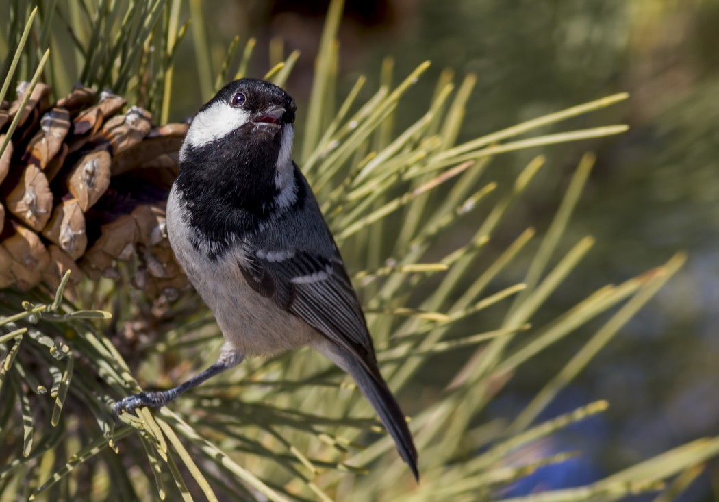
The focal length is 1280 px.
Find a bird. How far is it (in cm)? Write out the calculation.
Location: (264, 251)
Edge pixels: (207, 104), (417, 478)
Apparent size = sqrt((417 - 207)^2 + (478 - 104)^2) = 429 px
Physical size: about 10.3 cm
Distance = focal length * physical size / apparent size = 1280 * 10.3 / 429 = 30.7 cm
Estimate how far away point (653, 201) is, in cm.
37.2
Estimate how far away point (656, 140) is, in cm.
38.3
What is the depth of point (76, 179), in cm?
25.8
